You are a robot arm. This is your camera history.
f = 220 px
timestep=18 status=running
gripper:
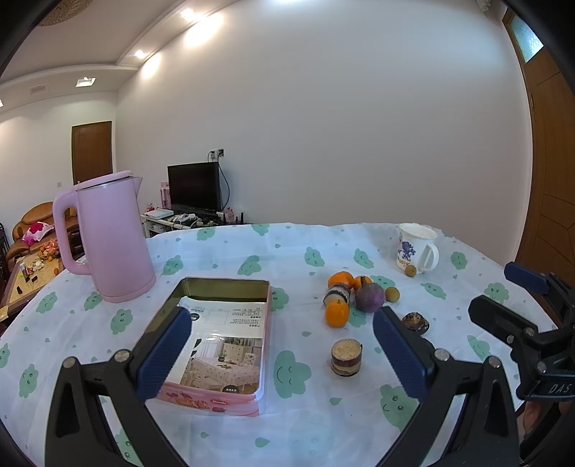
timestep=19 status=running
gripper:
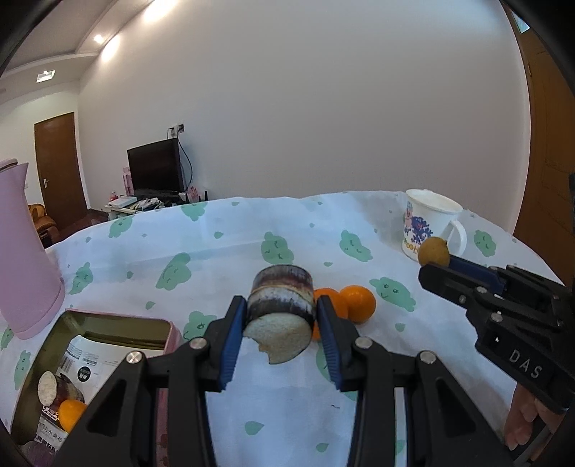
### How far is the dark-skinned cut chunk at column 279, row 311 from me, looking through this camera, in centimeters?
9.9

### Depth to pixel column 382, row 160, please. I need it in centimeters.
106.2

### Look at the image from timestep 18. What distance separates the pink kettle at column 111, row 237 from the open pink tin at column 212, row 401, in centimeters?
30.7

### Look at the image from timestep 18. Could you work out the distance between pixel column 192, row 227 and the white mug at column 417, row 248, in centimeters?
169.3

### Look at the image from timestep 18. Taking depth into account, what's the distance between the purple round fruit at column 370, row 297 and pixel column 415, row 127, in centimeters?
128.3

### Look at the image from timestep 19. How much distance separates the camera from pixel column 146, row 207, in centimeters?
154.0

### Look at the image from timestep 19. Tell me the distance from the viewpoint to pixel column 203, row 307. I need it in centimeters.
22.0

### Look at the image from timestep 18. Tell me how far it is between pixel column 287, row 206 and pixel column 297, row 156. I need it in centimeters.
38.6

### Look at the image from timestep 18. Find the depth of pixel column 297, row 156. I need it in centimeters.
148.3

